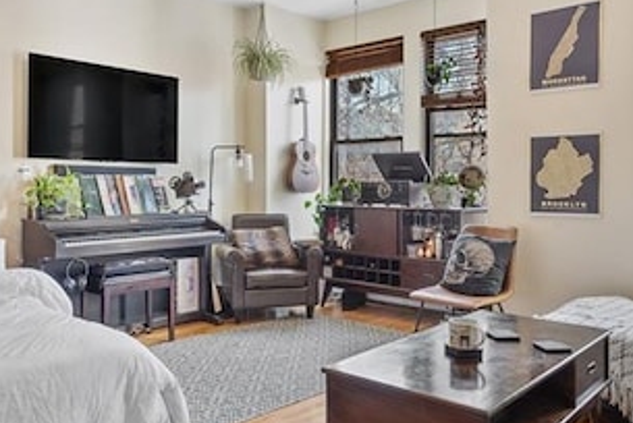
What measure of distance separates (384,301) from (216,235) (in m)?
1.89

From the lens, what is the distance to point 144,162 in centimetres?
491

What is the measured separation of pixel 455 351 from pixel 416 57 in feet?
13.0

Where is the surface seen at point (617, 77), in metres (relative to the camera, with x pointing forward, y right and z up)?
(3.80, 1.90, 0.86)

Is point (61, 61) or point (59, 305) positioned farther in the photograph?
point (61, 61)

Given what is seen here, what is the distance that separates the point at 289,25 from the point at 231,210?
201 cm

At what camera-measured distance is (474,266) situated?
4.11 meters

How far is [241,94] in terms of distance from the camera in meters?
5.82

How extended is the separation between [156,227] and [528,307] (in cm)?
286

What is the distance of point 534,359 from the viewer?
230cm

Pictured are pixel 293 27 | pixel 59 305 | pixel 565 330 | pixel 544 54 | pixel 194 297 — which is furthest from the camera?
pixel 293 27

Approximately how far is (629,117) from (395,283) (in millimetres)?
2309

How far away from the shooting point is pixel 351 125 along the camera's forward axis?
6341 millimetres

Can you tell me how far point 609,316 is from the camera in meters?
3.21

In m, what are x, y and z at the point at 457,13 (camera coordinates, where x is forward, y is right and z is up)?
(5.40, 1.29, 1.84)

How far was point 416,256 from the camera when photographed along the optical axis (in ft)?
16.8

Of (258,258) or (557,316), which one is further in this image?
(258,258)

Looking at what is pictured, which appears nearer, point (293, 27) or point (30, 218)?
point (30, 218)

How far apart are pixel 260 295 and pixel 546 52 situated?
9.32ft

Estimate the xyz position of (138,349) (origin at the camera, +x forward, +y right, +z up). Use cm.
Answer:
(242, -75, -57)

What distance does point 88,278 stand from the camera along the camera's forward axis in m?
4.14

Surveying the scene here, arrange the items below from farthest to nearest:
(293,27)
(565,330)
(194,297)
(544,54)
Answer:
1. (293,27)
2. (194,297)
3. (544,54)
4. (565,330)

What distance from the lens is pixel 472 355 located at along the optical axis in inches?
91.0
